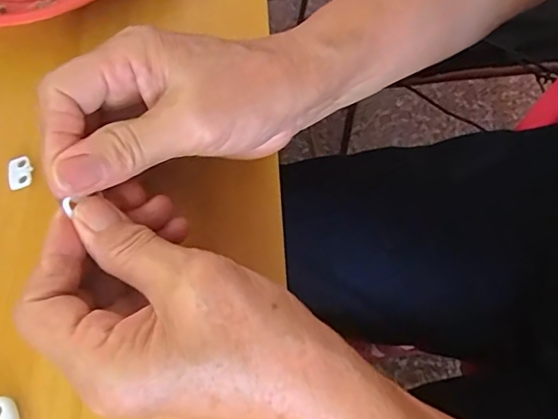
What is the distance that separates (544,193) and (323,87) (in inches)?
8.88

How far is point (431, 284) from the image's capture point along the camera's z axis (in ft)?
1.337

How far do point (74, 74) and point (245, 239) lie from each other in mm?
116

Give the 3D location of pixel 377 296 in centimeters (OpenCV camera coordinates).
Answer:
(7.3, 6.4, 41.2)

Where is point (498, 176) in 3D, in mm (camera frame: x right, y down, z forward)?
(167, -26, 413)

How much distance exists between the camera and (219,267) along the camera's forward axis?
19.6 cm

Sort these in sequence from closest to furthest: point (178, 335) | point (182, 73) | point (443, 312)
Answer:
1. point (178, 335)
2. point (182, 73)
3. point (443, 312)

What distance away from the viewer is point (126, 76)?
0.222 metres

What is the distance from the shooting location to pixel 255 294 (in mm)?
195

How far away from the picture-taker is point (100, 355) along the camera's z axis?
0.181 metres

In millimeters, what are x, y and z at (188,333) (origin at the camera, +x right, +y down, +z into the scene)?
(-31, 41, 184)

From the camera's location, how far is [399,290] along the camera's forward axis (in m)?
0.411

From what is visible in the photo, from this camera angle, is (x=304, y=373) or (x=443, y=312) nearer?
(x=304, y=373)

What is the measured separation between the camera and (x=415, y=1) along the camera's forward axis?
28.7 centimetres

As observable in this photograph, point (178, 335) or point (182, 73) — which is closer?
point (178, 335)

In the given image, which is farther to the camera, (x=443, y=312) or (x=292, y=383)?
(x=443, y=312)

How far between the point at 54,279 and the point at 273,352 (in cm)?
8.6

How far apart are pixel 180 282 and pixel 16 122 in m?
0.179

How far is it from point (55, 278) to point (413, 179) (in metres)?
0.308

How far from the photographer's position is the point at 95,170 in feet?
0.704

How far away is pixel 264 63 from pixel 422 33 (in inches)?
4.60

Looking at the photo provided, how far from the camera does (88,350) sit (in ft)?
0.597

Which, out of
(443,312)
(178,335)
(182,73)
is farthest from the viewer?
(443,312)
